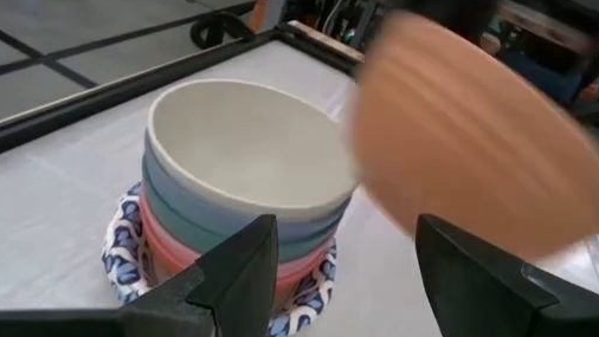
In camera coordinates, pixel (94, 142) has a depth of 44.6 centimetres.
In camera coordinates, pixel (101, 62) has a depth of 209.6 centimetres.
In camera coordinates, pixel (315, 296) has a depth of 28.3 centimetres.
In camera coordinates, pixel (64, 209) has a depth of 35.9 centimetres.
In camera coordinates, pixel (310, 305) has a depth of 27.7 centimetres.
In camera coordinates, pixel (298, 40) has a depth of 86.5 centimetres.
